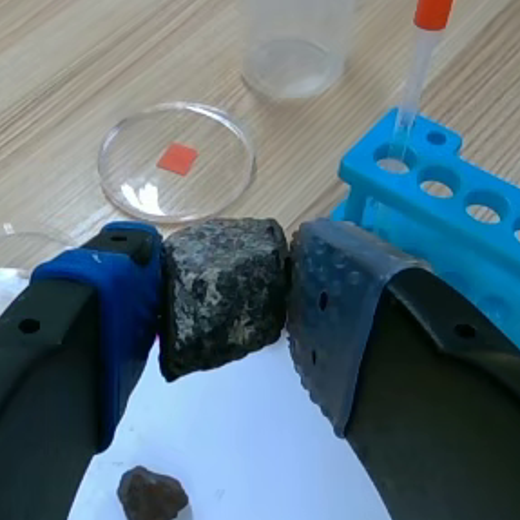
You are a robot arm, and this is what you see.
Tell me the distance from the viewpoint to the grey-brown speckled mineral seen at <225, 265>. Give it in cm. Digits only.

13.5

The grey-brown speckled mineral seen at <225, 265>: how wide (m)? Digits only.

0.025

